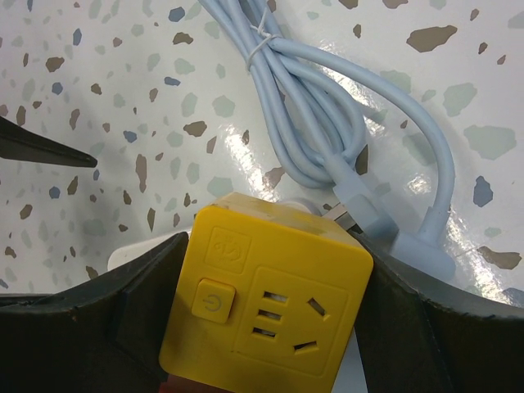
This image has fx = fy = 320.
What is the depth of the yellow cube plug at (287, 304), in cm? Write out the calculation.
Real size ≈ 5.6 cm
Endpoints: (179, 277), (355, 321)
Size in pixels = √((355 − 179)² + (321 − 277)²) = 181 px
Depth = focal length × real size / size in pixels = 320 × 5.6 / 181 = 9.9 cm
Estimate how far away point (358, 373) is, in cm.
19.1
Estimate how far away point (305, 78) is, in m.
0.18
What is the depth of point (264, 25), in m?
0.20
